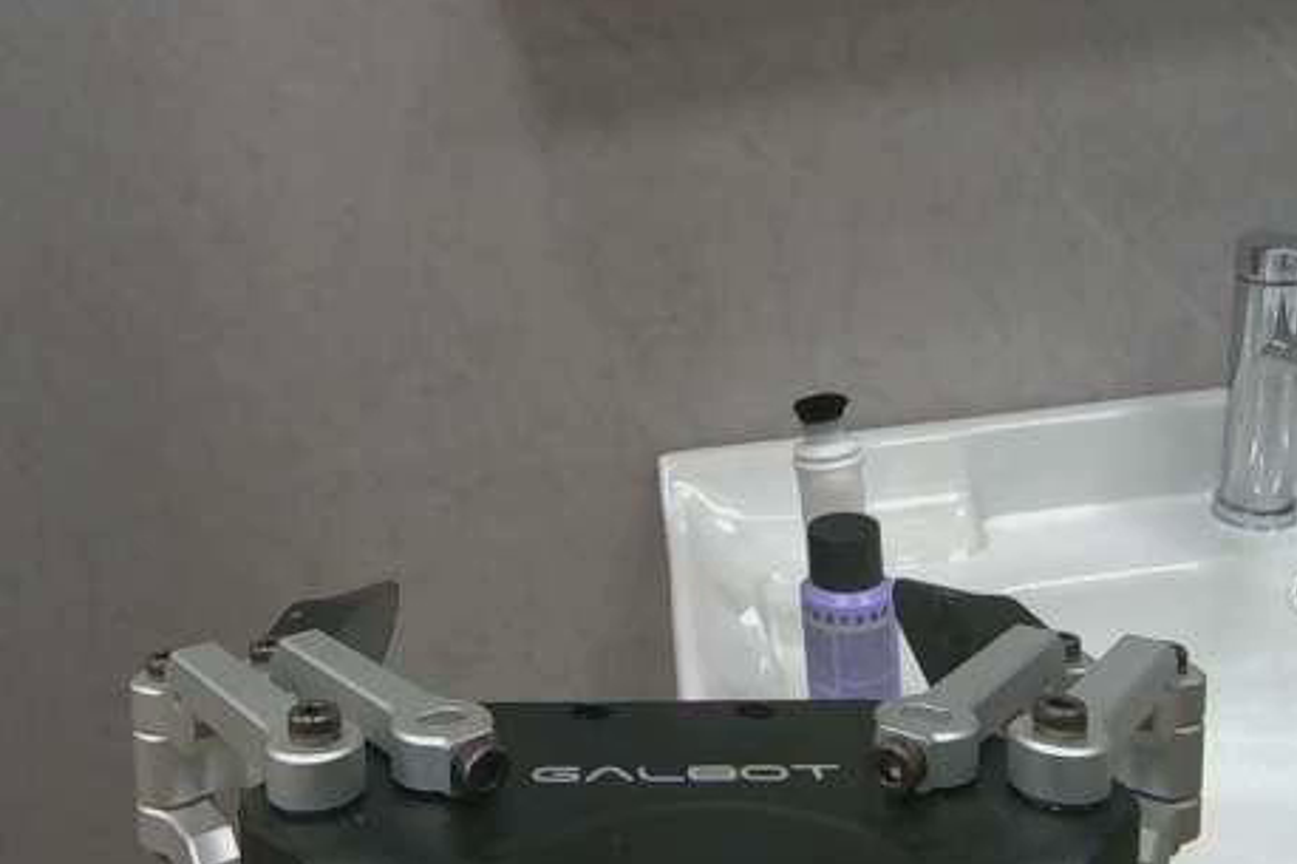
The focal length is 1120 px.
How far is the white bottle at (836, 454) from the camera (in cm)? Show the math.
Real size ≈ 4.0 cm
Edge pixels: (793, 461), (863, 450)
Apparent size = sqrt((863 - 793)^2 + (461 - 450)^2) = 71 px
Depth = focal length * real size / apparent size = 1120 * 4.0 / 71 = 63.1 cm
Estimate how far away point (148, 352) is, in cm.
81.3
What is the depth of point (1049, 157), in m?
0.762
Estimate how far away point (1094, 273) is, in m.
0.781
